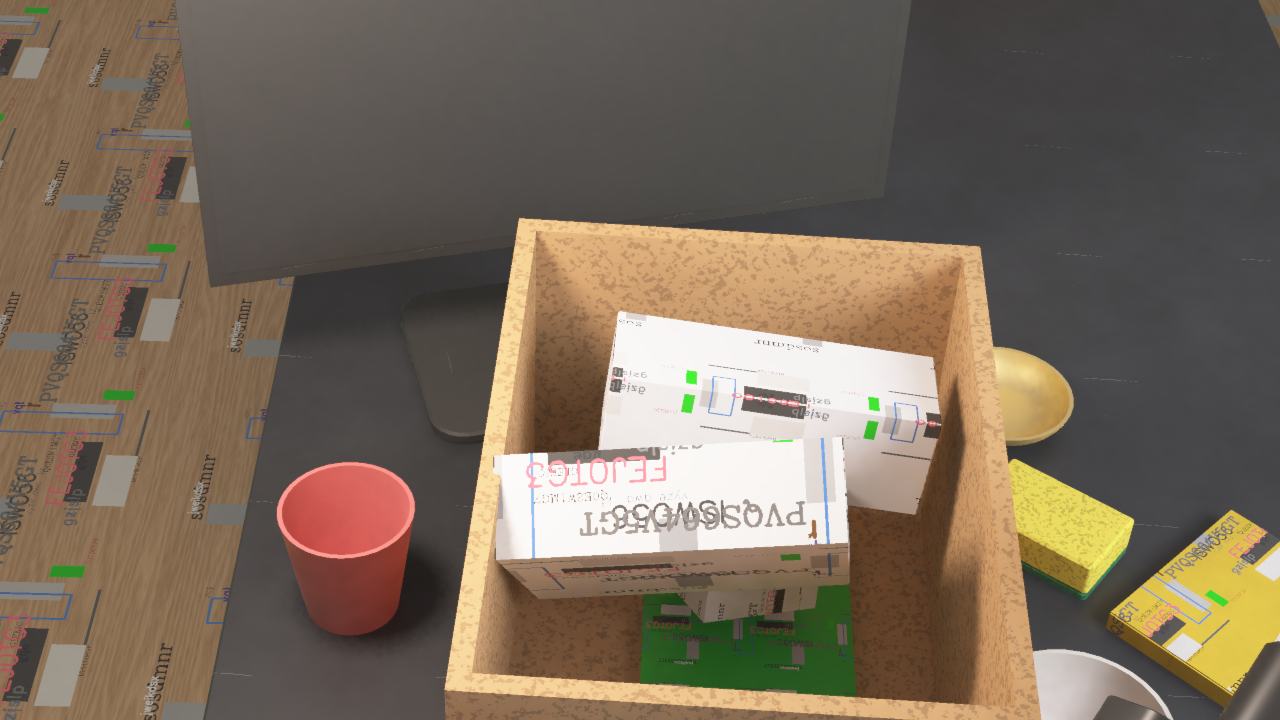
distance from camera to the cup at (348, 526) = 137 cm
distance the cup at (348, 526) to the sponge at (1065, 531) = 49 cm
distance from camera to the box at (675, 518) = 113 cm
closer to viewer the sponge at (1065, 531) vs the spot at pixel (665, 574) = the spot at pixel (665, 574)
depth to the monitor at (517, 135) = 142 cm
the spot at pixel (558, 101) z-depth = 142 cm
